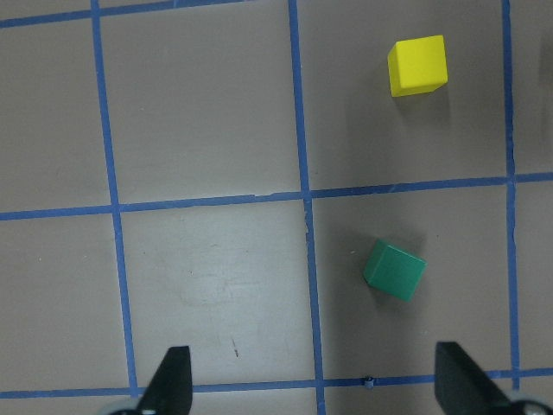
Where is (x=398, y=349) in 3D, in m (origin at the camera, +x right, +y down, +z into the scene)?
(0.148, 0.174, 0.495)

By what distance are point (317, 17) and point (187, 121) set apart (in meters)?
0.20

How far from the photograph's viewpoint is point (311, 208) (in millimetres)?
488

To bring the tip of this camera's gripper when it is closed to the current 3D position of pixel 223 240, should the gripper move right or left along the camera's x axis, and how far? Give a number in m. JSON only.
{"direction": "left", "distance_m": 0.081}

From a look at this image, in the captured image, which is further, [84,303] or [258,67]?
[84,303]

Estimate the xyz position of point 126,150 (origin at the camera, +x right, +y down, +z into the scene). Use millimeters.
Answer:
(-188, -73, 495)

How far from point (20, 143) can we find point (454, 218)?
1.784ft

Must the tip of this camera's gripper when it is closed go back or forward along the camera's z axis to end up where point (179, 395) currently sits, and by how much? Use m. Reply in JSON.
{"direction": "back", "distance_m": 0.031}

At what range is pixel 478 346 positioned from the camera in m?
0.49

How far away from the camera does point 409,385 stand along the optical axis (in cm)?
49.9

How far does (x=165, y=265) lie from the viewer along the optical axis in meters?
0.50

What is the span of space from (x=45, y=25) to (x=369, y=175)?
0.43 meters

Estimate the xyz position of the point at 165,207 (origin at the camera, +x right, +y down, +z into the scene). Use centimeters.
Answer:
(-14.1, -0.1, 49.8)

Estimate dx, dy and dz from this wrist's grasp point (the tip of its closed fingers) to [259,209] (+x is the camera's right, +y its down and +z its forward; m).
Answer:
(-0.036, -0.057, 0.331)

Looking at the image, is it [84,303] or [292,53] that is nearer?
[292,53]

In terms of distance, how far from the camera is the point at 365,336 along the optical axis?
496 millimetres

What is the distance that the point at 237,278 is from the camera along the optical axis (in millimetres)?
500

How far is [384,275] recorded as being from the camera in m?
0.44

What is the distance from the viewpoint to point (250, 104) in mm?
482

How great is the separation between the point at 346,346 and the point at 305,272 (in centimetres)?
10.6

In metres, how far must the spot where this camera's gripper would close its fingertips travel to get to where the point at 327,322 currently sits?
0.35

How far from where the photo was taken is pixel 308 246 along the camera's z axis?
492mm

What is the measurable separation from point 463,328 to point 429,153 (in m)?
0.22

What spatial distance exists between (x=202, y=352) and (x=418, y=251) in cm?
29.8
